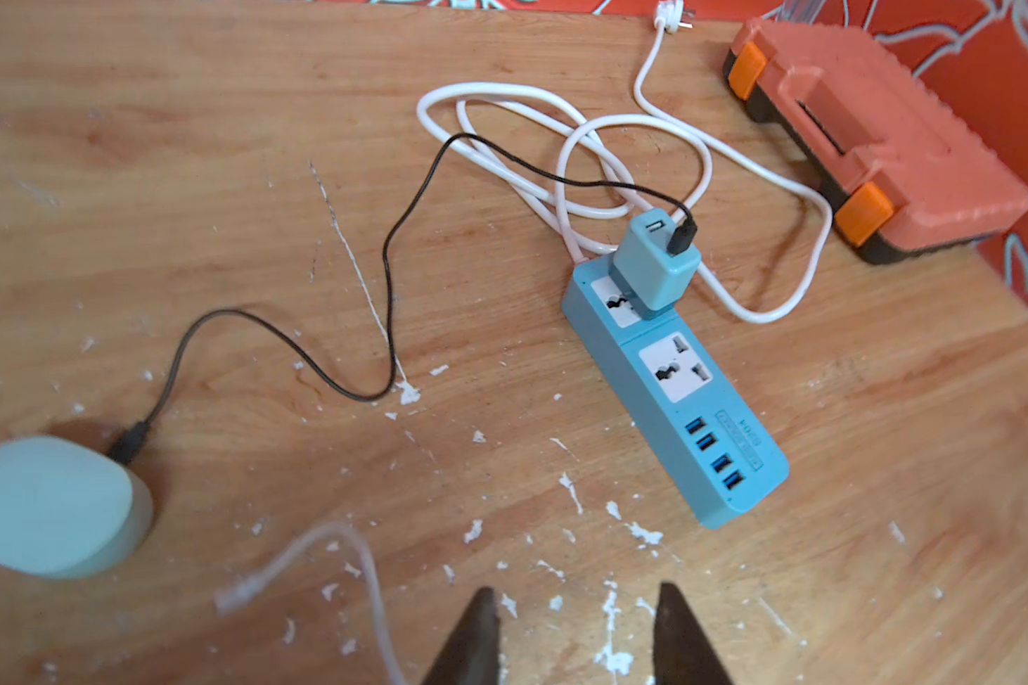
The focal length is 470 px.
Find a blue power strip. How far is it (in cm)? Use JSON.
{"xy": [676, 401], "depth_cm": 25.8}
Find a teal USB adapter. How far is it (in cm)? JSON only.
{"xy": [654, 264], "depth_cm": 24.9}
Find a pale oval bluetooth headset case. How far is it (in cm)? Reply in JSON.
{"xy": [39, 507], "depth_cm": 17.4}
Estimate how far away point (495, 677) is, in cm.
9.7
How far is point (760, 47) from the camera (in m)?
0.468
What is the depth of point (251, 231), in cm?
28.2
